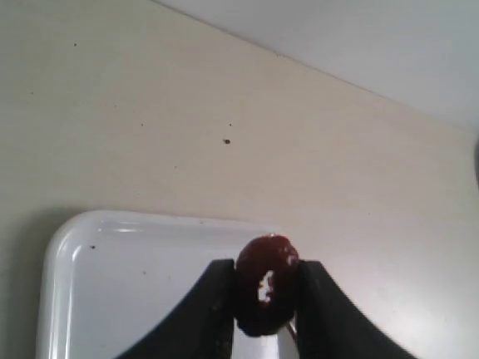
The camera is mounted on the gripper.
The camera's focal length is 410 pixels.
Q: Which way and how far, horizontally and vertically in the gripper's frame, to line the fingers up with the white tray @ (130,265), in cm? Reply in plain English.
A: Go 8.7 centimeters to the left and 7.0 centimeters down.
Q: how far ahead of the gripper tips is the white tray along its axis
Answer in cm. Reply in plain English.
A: Roughly 12.5 centimeters ahead of the tips.
